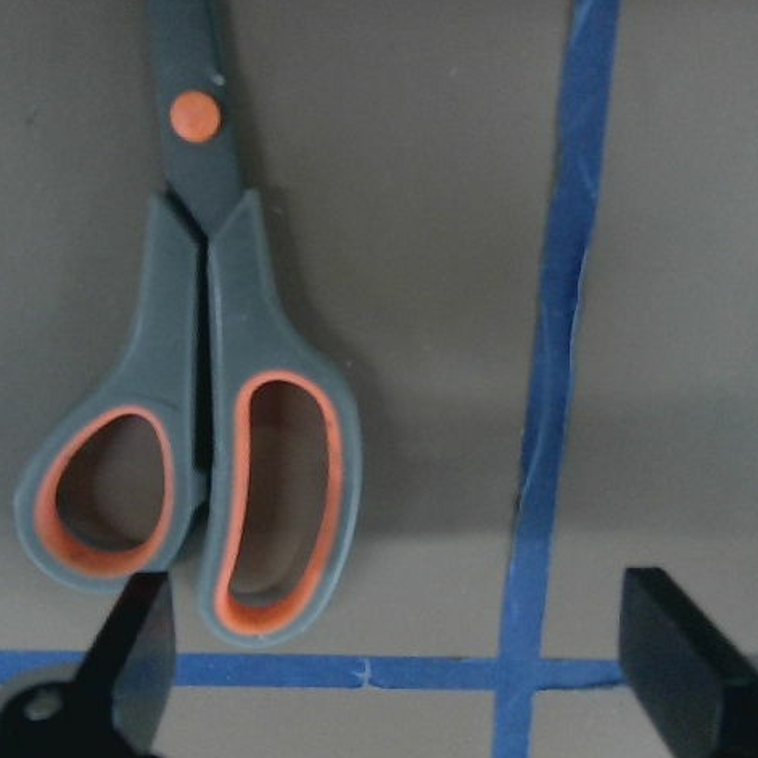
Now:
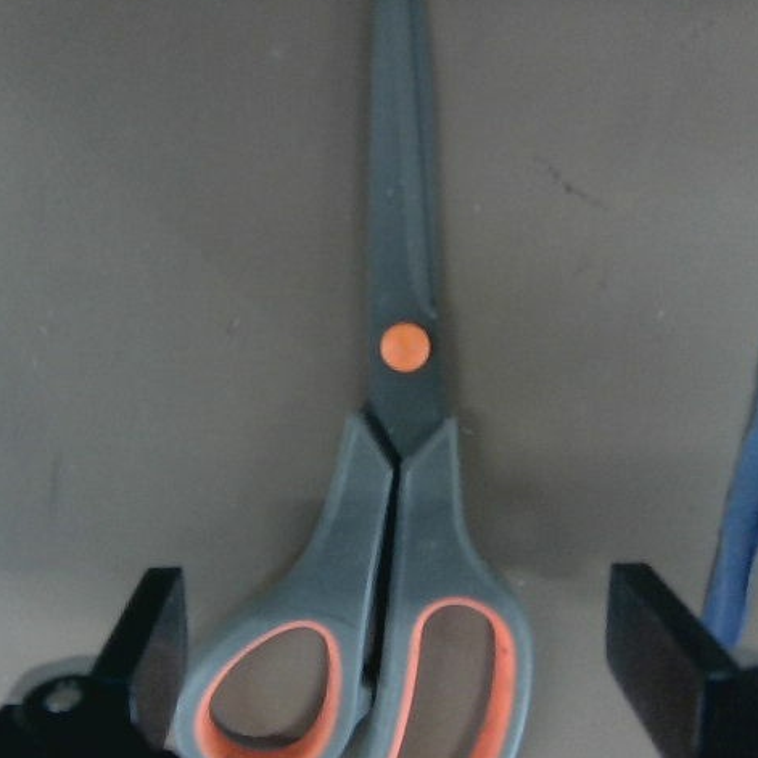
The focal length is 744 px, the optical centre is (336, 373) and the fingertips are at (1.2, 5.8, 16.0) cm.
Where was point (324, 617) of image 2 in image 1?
[147, 400]
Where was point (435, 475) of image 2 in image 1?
[239, 246]
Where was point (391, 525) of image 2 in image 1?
[205, 305]
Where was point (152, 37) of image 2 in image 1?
out of view
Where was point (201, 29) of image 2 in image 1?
out of view
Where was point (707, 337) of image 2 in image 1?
[503, 94]
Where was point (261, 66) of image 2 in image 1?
out of view
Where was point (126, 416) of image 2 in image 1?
out of view
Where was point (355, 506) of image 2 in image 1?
[166, 286]
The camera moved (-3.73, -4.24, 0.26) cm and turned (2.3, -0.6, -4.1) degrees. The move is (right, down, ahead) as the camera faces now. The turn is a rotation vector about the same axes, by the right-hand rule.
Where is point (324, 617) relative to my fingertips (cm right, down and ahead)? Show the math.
Match in image 1: (147, 400)
Lens distortion: small
Corrected for the turn = (147, 400) rotated by (-2.3, 0.6, 4.1) degrees = (152, 417)
Shift in y = 417 - 617 = -200 px
Pixels from centre = 417 - 373 = 44 px
Depth = (focal length × move down - pixels from centre × move ahead) / shift = (744 × (-4.24) - 44 × 0.26) / (-200) = (-3154.56 - 11.44) / (-200) = -3166 / (-200) = 15.8 cm
Right of the camera = (x - centre x) × depth / focal length = (324 - 336) × 15.8 / 744 = -0.3 cm
Down from the camera = (y - centre y) × depth / focal length = (617 - 373) × 15.8 / 744 = 5.2 cm
Offset = (right, down, depth) - fingertips = (-0.3, 5.2, 15.8) - (1.2, 5.8, 16.0) = (-1.5, -0.6, -0.2) cm
Between the fingers? yes
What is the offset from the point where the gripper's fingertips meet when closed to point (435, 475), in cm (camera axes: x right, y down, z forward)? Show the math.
Match in image 1: (239, 246)
Lens distortion: small
Corrected for the turn = (239, 246) rotated by (-2.3, 0.6, 4.1) degrees = (256, 270)
Shift in y = 270 - 475 = -205 px
Pixels from centre = 270 - 373 = -103 px
Depth = (focal length × move down - pixels from centre × move ahead) / shift = (744 × (-4.24) - (-103) × 0.26) / (-205) = (-3154.56 - (-26.78)) / (-205) = -3127.78 / (-205) = 15.3 cm
Right of the camera = (x - centre x) × depth / focal length = (435 - 336) × 15.3 / 744 = 2.0 cm
Down from the camera = (y - centre y) × depth / focal length = (475 - 373) × 15.3 / 744 = 2.1 cm
Offset = (right, down, depth) - fingertips = (2.0, 2.1, 15.3) - (1.2, 5.8, 16.0) = (0.8, -3.7, -0.7) cm
Between the fingers? no
